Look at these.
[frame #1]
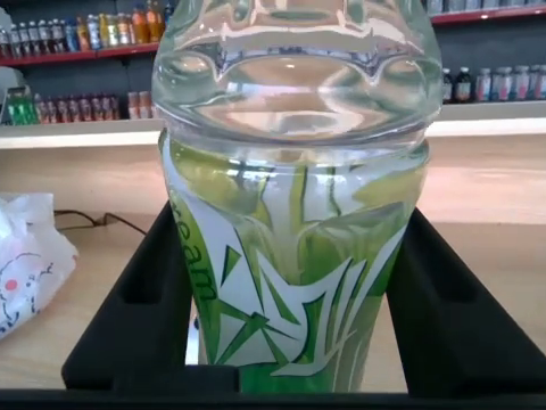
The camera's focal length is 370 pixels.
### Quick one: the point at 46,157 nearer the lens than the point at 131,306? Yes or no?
No.

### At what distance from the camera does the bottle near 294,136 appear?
The bottle near 294,136 sits about 7.6 cm away.

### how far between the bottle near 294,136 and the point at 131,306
Straight line: 5.0 cm.

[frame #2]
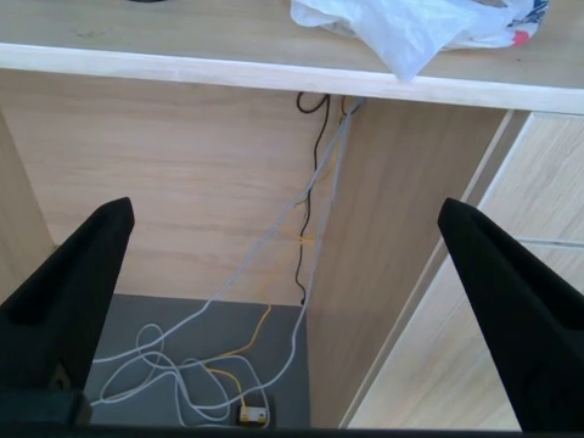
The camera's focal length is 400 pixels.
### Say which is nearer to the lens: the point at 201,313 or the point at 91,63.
It's the point at 91,63.

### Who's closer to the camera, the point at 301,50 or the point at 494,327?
The point at 494,327, by the look of it.

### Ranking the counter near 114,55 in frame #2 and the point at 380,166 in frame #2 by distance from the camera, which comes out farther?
That would be the point at 380,166 in frame #2.

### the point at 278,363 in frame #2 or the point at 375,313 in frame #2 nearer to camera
Looks like the point at 375,313 in frame #2.

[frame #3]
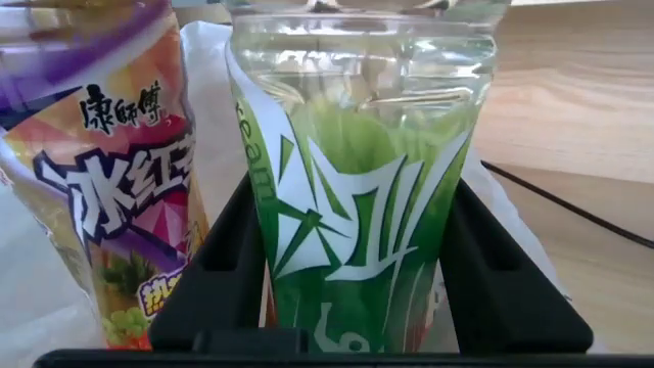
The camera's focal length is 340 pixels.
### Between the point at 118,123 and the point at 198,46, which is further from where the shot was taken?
It's the point at 198,46.

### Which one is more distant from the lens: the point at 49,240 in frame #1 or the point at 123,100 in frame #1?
The point at 123,100 in frame #1 sits farther back.

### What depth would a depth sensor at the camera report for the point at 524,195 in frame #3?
Looks like 30.2 cm.

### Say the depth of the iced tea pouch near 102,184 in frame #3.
I'd estimate 9.7 cm.

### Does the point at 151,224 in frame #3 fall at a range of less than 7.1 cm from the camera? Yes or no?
No.

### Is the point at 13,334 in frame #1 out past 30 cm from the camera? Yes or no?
Yes.

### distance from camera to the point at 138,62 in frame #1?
Somewhere near 215.0 cm.

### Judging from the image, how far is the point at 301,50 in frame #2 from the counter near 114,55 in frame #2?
Looks like 13.4 cm.

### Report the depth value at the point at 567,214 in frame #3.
That's 27.7 cm.

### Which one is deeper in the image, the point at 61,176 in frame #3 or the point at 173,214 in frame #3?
The point at 173,214 in frame #3 is deeper.

